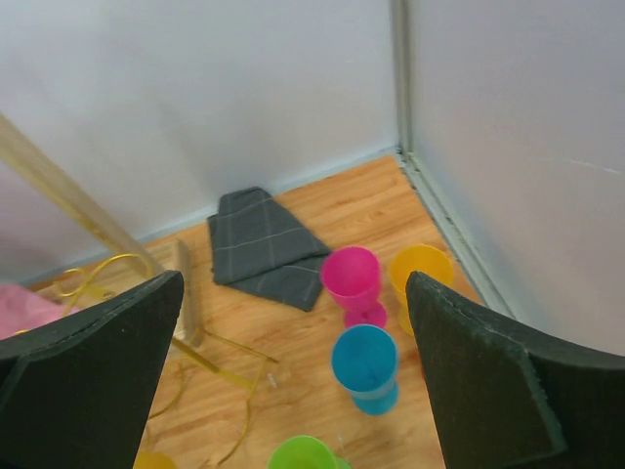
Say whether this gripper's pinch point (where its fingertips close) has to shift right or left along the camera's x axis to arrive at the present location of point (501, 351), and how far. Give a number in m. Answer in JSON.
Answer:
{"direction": "right", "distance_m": 0.047}

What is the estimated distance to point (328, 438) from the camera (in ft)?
1.868

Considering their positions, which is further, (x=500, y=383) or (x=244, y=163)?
(x=244, y=163)

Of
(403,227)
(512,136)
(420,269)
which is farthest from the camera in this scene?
(403,227)

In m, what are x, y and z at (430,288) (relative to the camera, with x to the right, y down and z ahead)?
(0.040, 0.019, 0.126)

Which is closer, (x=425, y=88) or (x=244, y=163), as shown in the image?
(x=425, y=88)

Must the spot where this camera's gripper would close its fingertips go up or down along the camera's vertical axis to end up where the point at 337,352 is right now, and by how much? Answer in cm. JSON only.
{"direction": "down", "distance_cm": 13.4}

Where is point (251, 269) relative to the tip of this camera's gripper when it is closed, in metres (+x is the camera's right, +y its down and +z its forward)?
(-0.107, 0.053, 0.593)

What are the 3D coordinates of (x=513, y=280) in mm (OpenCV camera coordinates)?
(340, 82, 630)

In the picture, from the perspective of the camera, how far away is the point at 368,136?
34.40 inches

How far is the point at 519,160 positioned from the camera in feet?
1.622

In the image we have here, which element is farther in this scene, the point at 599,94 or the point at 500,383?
the point at 599,94

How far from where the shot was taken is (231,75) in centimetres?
69.1

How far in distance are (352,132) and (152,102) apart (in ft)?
1.366

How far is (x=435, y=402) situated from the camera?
0.392 ft

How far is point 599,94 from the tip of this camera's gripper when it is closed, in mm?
355

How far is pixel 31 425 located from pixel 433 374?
10.5 cm

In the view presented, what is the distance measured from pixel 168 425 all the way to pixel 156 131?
21.03 inches

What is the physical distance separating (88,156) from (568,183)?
793 millimetres

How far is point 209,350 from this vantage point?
0.699 m

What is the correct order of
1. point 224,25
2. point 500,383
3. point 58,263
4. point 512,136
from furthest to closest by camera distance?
point 58,263
point 224,25
point 512,136
point 500,383

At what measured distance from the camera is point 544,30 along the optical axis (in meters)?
0.373

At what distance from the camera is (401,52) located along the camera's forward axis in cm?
71.4

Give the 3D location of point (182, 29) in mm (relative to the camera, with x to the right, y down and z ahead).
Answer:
(-207, -328, 612)

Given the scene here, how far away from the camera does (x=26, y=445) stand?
70mm

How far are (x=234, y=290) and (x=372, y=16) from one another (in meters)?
0.573

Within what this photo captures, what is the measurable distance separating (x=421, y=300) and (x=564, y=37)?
36.0 cm
